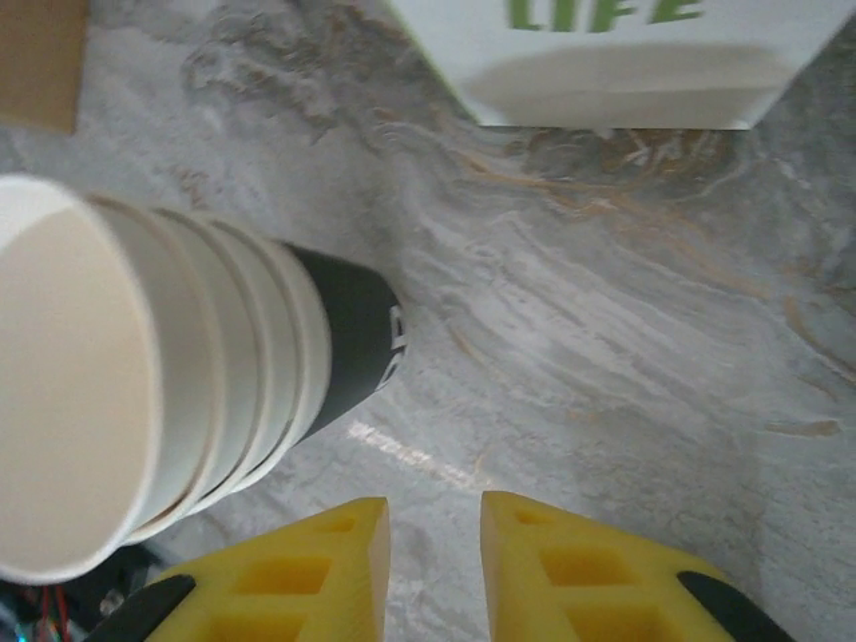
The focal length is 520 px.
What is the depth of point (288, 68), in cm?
26.9
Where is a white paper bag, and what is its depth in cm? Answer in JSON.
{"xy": [629, 60], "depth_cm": 14.5}
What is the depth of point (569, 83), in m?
0.167
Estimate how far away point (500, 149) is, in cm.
23.2
